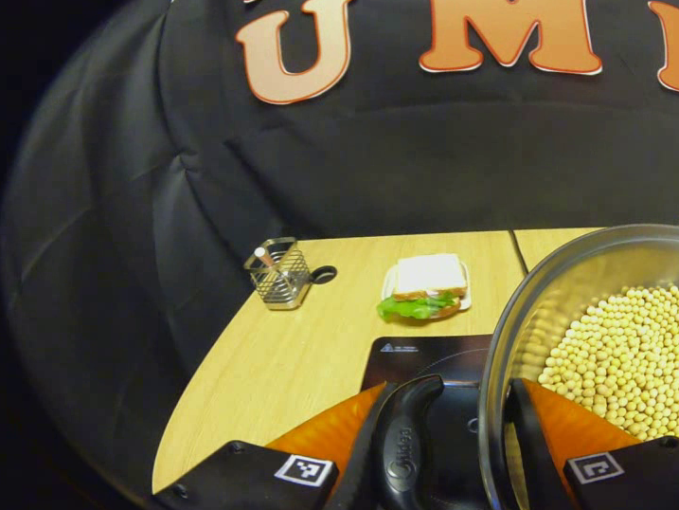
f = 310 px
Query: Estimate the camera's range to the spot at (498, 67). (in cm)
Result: 37.9 cm from the camera.
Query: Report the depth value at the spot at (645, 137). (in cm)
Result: Roughly 30.8 cm.
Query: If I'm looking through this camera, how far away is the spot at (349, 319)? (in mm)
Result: Roughly 450 mm from the viewpoint.
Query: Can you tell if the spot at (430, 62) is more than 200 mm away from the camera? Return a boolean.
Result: true
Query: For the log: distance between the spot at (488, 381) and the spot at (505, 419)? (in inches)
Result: Somewhere around 1.1 in.
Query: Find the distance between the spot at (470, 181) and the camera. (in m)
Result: Depth: 0.536 m.
